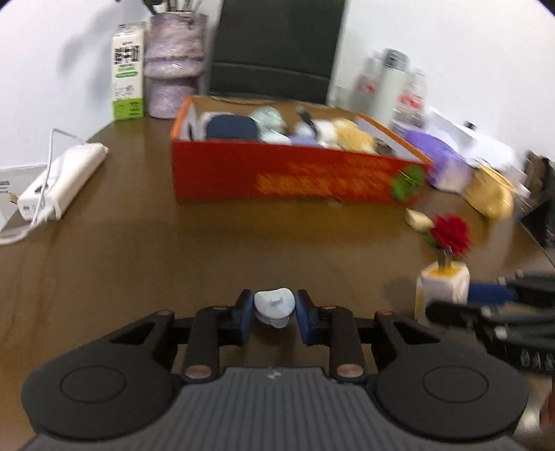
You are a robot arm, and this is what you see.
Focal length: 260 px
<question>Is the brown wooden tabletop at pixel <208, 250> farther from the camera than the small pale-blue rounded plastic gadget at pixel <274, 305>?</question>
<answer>yep</answer>
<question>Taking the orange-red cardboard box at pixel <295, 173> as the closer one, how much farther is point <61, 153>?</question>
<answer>Around 312 mm deeper.</answer>
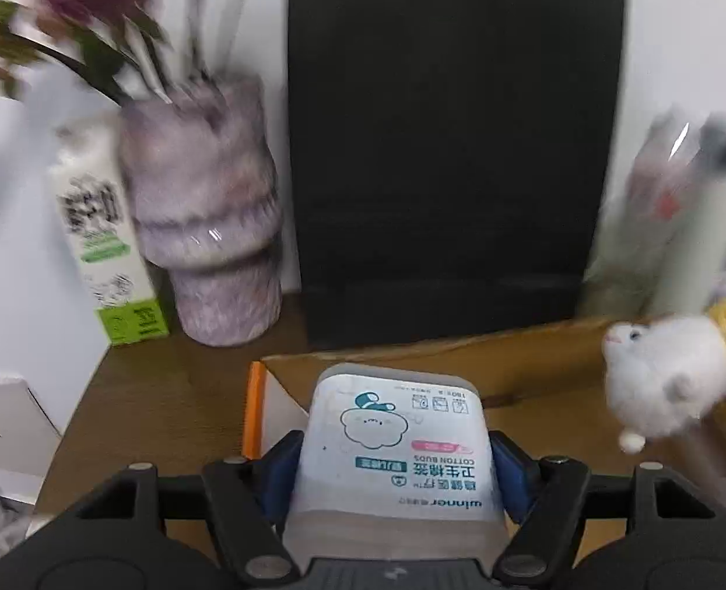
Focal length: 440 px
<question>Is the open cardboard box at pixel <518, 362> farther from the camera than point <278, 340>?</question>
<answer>nope</answer>
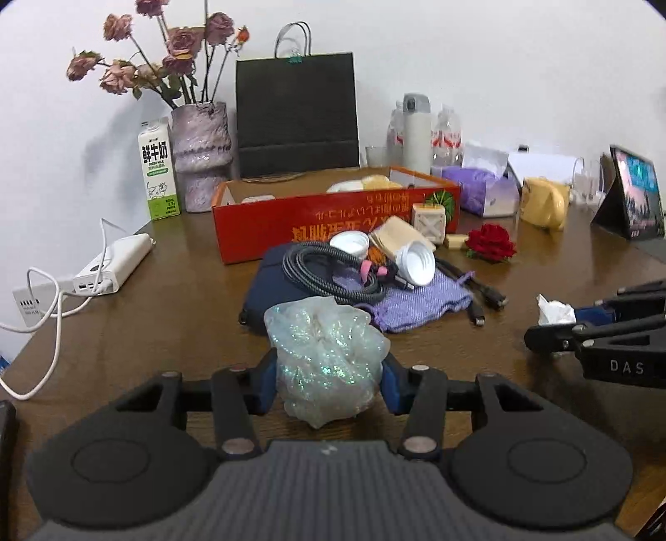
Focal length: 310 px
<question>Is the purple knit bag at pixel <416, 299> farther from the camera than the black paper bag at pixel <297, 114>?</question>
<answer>nope</answer>
